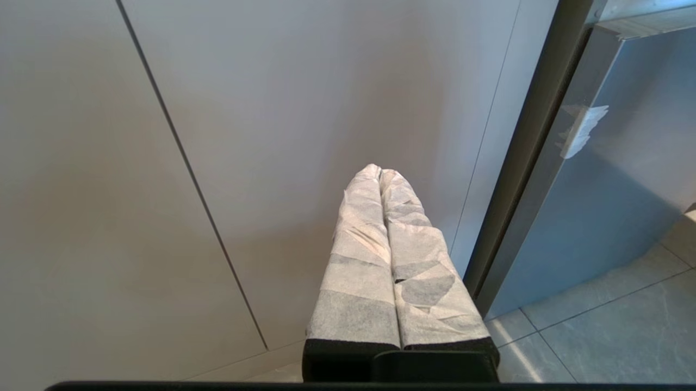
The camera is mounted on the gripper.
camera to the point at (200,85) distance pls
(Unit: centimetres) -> The point at (200,85) sits 38.3 cm from the camera.
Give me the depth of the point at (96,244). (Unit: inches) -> The distance between the lens and the point at (96,244) is 18.4 in.
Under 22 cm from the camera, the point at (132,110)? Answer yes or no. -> no
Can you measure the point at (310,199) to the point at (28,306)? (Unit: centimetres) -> Measured point to point, the point at (310,199) and the point at (28,306) are 42.2 cm apart.
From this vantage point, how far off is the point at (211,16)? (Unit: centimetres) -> Measured from the camera, the point at (211,16) is 34.5 cm away.
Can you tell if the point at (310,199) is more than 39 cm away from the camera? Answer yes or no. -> yes
